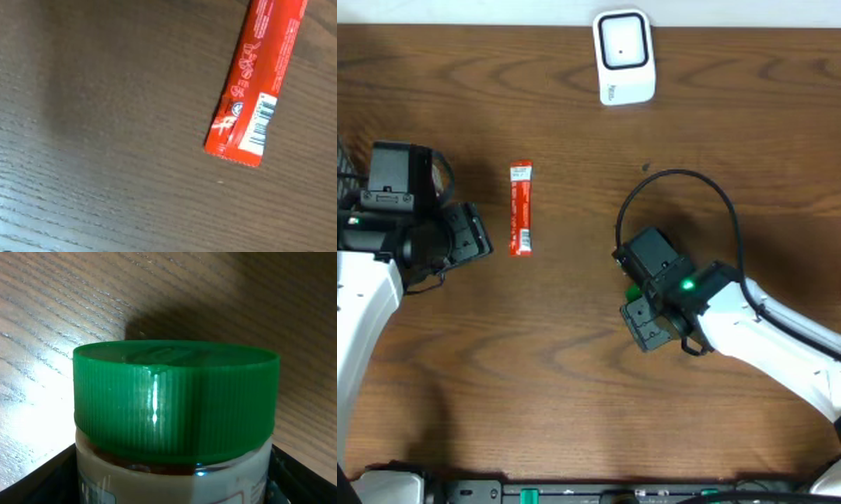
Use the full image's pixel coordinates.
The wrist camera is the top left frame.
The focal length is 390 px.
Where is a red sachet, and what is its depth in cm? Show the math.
Location: (269, 46)
Edges: (241, 28), (295, 44)
Span in pixels = sqrt((295 - 241)^2 + (44 - 28)^2) = 56 px
Real span ≈ 3.1 cm
Distance = focal length * real span / span in pixels = 390 * 3.1 / 56 = 21.6 cm
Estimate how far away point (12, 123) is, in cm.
19.2
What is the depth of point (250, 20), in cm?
21.0
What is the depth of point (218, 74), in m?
0.214
